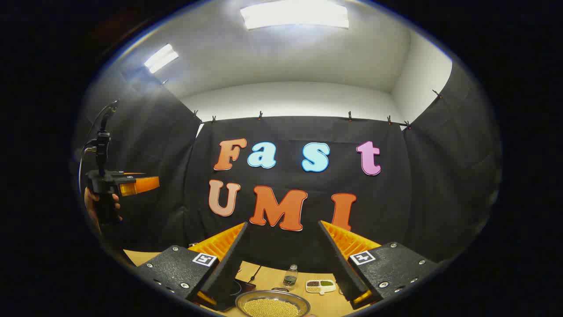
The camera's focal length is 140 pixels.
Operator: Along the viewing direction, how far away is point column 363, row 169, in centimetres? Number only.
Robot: 64.3
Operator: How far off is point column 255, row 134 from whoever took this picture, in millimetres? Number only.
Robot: 795
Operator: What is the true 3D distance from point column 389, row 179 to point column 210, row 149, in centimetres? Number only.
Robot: 108.6
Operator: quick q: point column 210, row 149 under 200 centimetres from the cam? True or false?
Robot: true
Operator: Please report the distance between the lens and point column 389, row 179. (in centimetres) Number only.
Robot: 60.2
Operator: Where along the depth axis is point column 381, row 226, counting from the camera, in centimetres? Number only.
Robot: 58.0
